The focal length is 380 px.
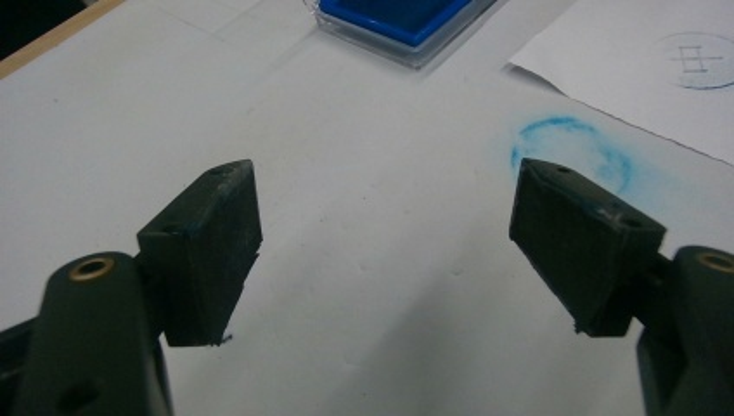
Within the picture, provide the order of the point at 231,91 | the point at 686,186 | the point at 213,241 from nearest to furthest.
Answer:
1. the point at 213,241
2. the point at 686,186
3. the point at 231,91

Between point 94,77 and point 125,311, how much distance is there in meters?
0.297

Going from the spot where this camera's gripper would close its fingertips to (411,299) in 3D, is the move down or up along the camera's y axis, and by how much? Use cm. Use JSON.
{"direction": "down", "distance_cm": 3.9}

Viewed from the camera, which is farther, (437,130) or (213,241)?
(437,130)

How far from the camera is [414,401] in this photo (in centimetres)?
12.3

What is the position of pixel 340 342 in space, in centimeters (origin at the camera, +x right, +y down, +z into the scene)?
(-1.0, 4.9, 13.8)

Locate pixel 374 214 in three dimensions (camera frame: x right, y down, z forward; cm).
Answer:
(0.3, 0.2, 16.4)

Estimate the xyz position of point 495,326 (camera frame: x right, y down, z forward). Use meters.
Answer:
(0.044, 0.041, 0.130)

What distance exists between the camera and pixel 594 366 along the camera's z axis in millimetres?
117

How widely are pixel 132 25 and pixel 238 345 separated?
30.4cm

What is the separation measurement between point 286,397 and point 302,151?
0.114 meters

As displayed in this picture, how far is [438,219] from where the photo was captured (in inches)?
6.15

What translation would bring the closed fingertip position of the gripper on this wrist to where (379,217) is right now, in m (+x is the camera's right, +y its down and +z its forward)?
(0.001, 0.009, 0.055)

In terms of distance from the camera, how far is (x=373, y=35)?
0.217 m

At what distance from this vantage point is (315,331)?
5.57 inches

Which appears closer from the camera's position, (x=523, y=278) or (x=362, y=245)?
(x=523, y=278)

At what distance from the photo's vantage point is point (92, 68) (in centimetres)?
28.7

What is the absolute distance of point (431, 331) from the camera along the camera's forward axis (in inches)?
5.24

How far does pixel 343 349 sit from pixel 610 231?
3.79 inches

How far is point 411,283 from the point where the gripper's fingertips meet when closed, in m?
0.051

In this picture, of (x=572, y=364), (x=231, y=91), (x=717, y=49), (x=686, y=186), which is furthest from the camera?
(x=231, y=91)

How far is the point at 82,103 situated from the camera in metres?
0.262

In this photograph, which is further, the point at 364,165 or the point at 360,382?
the point at 364,165

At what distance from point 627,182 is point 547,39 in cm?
9.5

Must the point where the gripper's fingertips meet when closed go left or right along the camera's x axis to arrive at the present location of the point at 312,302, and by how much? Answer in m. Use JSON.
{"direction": "left", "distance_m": 0.026}

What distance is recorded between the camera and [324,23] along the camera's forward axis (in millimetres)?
244

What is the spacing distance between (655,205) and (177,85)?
0.272 metres
